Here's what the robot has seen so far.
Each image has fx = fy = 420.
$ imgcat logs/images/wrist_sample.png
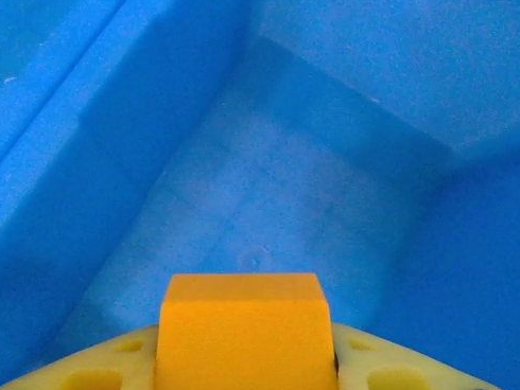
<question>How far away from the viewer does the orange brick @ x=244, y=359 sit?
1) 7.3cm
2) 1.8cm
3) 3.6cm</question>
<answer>1) 7.3cm</answer>
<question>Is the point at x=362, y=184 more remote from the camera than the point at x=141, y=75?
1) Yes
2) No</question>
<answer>1) Yes</answer>
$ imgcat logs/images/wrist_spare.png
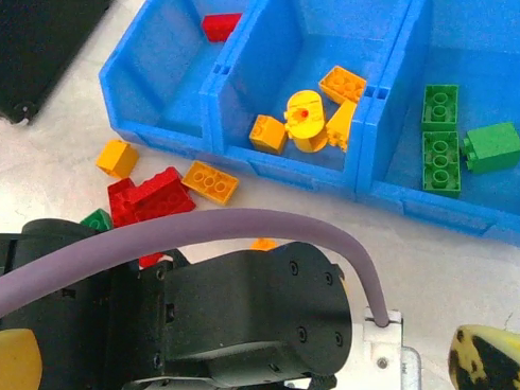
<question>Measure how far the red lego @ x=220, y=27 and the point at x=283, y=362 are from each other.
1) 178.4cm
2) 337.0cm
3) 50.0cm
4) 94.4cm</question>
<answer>3) 50.0cm</answer>
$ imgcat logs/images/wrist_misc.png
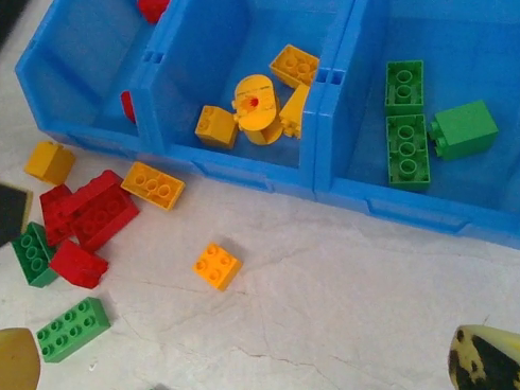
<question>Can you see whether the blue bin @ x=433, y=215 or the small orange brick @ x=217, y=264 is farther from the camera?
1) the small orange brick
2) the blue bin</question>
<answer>1) the small orange brick</answer>
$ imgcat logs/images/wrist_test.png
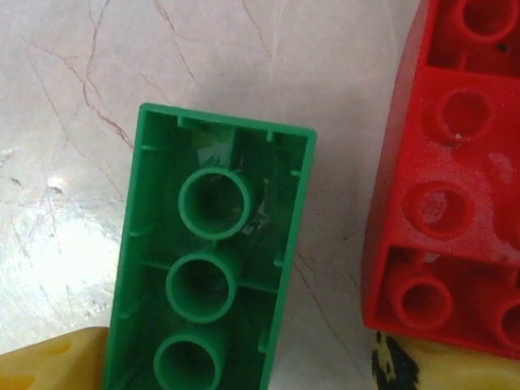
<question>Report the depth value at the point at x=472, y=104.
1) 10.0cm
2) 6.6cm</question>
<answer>2) 6.6cm</answer>
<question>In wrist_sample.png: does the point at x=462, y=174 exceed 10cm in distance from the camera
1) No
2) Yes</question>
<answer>2) Yes</answer>
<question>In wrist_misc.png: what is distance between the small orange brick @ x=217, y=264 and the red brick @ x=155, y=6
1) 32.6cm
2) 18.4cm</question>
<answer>1) 32.6cm</answer>
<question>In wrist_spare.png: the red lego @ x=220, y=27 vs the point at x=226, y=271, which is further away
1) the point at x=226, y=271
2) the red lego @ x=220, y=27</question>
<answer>2) the red lego @ x=220, y=27</answer>
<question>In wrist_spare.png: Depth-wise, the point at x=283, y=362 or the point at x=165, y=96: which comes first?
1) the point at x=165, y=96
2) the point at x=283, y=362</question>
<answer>2) the point at x=283, y=362</answer>
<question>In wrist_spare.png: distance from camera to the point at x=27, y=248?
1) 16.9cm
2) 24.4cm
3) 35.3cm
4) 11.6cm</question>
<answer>1) 16.9cm</answer>
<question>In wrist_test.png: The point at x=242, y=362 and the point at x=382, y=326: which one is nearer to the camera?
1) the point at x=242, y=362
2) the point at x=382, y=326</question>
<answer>2) the point at x=382, y=326</answer>
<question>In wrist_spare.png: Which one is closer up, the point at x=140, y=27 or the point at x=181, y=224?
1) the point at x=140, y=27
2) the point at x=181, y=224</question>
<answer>2) the point at x=181, y=224</answer>
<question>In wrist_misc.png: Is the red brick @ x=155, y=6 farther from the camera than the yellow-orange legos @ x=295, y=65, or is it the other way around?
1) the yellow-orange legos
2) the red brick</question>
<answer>2) the red brick</answer>
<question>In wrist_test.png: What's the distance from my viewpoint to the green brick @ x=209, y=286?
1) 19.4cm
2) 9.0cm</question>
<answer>2) 9.0cm</answer>
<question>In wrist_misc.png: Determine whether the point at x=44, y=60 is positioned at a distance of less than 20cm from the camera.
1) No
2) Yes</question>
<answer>1) No</answer>
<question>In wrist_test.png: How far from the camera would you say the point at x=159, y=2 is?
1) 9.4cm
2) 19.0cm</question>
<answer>1) 9.4cm</answer>
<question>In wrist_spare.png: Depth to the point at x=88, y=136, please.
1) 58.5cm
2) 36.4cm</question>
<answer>1) 58.5cm</answer>
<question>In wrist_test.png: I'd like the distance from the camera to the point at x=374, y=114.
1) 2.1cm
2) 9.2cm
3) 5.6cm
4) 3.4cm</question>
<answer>2) 9.2cm</answer>
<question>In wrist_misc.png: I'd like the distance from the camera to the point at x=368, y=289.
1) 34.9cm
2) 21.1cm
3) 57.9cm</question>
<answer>1) 34.9cm</answer>
